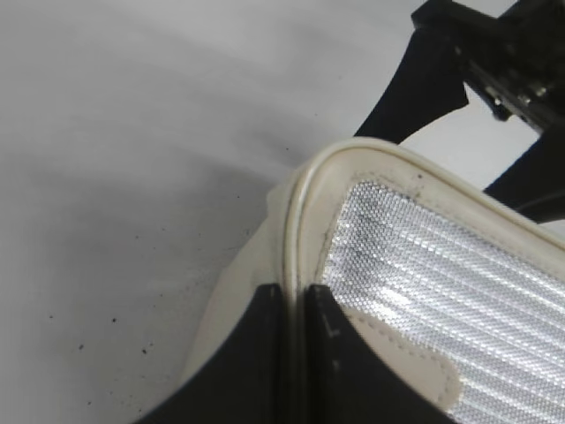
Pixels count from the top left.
1. Camera-to-spot at pixel x=311, y=83 range?
319 millimetres
2. From the spot at pixel x=13, y=66, how far is the spot at pixel x=67, y=333?
162 millimetres
3. How far does the camera sit from the spot at pixel x=67, y=333?
227 millimetres
4. Along the viewing direction, how far away is the spot at pixel x=119, y=105?
274 millimetres
5. I'd like to know the distance between the spot at pixel x=308, y=111 and the spot at pixel x=119, y=105.
126 millimetres
6. Let me know the depth of the spot at pixel x=230, y=98.
297 millimetres
7. Give the depth of the spot at pixel x=13, y=66 relative to the camera.
264 millimetres
8. From where this photo was taken, how far away is the spot at pixel x=219, y=389?
71 millimetres
